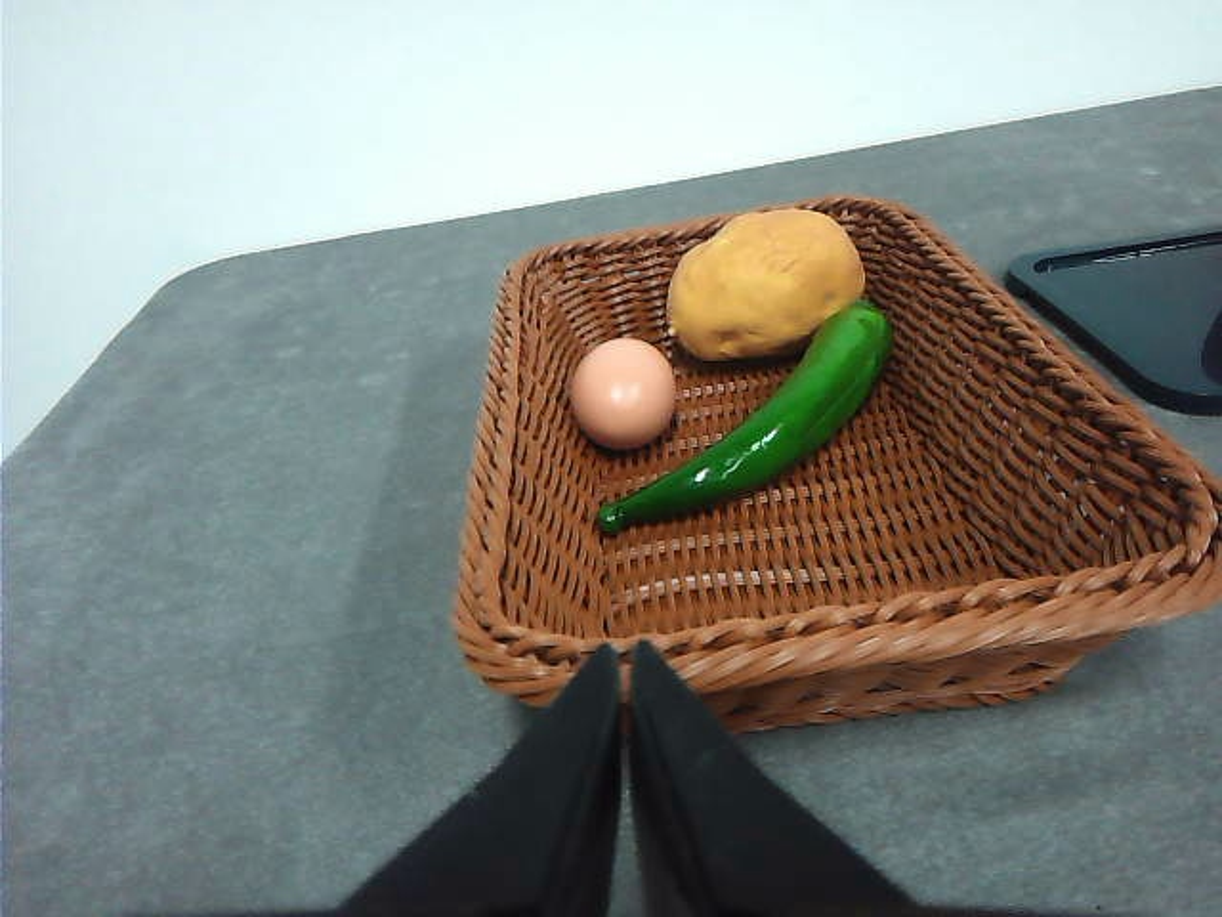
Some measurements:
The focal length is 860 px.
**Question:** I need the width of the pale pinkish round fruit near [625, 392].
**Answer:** Around 4 cm.

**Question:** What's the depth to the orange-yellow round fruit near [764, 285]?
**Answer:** Around 37 cm.

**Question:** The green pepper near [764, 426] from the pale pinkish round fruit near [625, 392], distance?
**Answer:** Around 6 cm.

